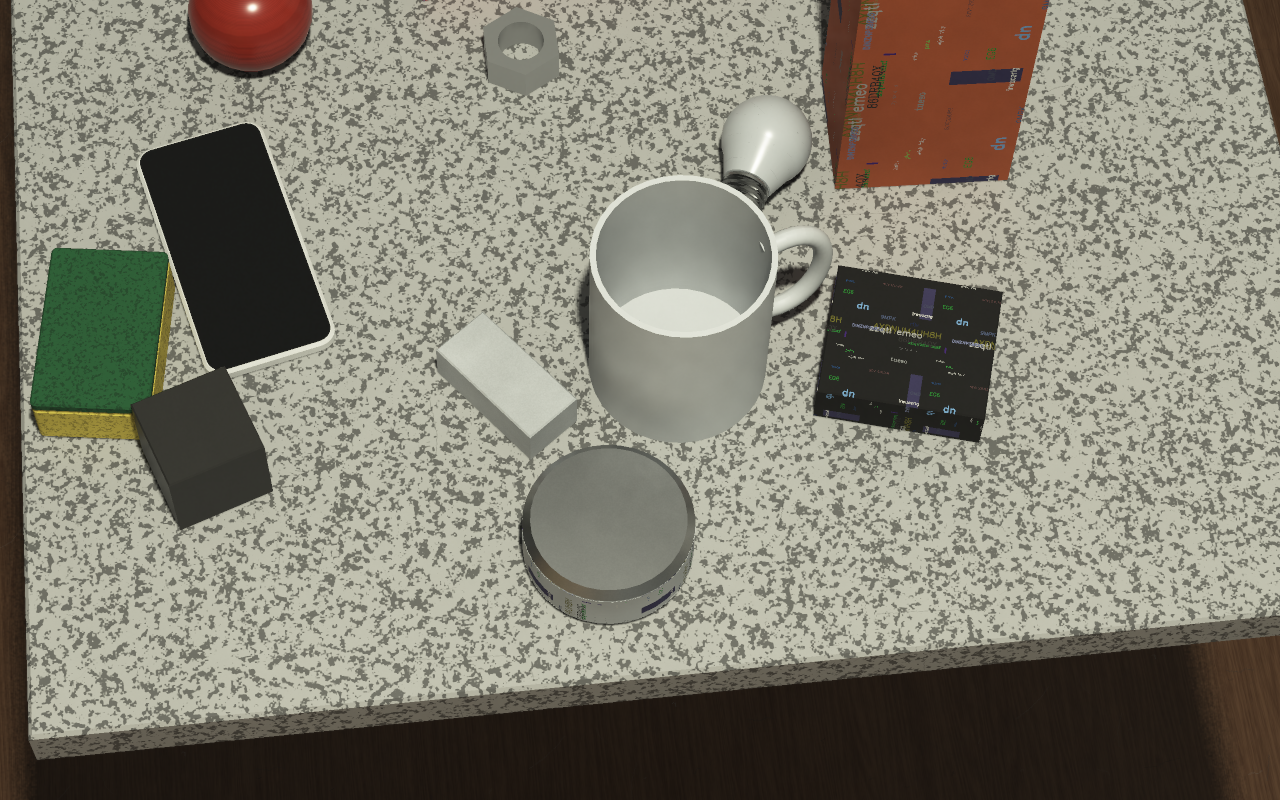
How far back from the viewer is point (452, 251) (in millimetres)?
1606

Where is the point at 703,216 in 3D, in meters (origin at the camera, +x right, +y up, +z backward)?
(0.032, 0.091, -1.527)

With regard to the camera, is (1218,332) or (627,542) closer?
(627,542)

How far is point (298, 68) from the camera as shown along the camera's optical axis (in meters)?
1.658

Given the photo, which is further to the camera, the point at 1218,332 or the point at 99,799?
the point at 99,799

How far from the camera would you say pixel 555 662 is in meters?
1.497

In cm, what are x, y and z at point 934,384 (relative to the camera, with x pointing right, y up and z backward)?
(14.8, 0.8, -154.3)

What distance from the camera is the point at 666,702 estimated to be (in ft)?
7.959

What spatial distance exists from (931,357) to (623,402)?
158mm

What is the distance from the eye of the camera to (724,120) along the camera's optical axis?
164.8 cm

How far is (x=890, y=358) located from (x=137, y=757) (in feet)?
3.403

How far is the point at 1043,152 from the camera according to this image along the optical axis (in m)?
1.642

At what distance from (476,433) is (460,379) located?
0.095 feet

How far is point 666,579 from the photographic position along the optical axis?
148.5cm

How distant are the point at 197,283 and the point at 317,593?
0.185 metres

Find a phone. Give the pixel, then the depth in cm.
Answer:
(235, 250), 159.4 cm

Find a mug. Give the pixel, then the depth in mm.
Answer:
(688, 284), 1589 mm

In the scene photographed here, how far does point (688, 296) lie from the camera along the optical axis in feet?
5.220

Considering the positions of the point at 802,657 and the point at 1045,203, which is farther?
the point at 1045,203
